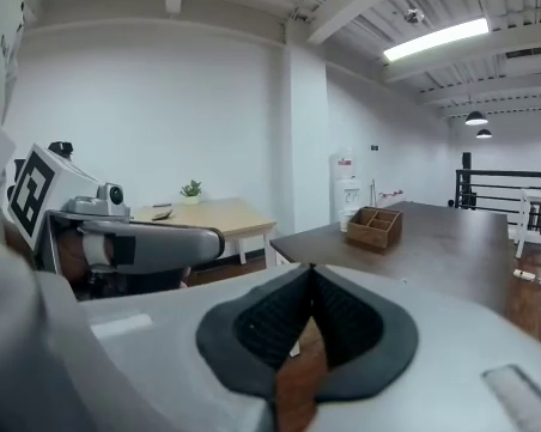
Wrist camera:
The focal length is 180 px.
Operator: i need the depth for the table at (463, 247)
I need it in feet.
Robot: 1.5
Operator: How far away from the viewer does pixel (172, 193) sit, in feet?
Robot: 5.8
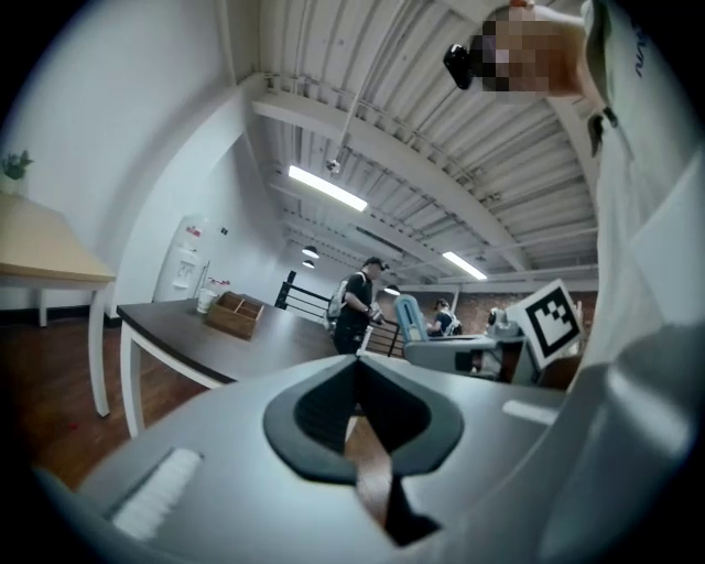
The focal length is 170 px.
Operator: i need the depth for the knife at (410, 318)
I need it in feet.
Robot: 0.7
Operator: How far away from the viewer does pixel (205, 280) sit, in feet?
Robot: 7.5
